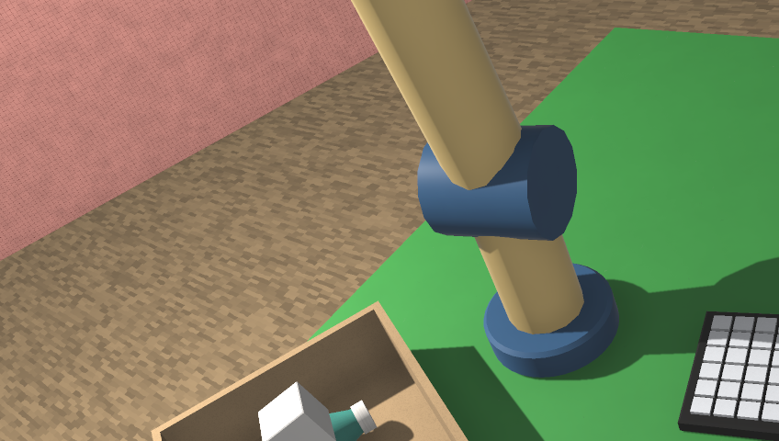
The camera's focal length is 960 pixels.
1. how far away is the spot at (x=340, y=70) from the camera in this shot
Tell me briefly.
Looks like 380.3 cm.
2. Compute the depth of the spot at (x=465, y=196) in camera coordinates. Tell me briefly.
The camera is 81.6 cm from the spot at (x=465, y=196).
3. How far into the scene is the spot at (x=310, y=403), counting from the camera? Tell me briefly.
It's about 87.1 cm away.
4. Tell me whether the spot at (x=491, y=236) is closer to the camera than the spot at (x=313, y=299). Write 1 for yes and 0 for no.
1
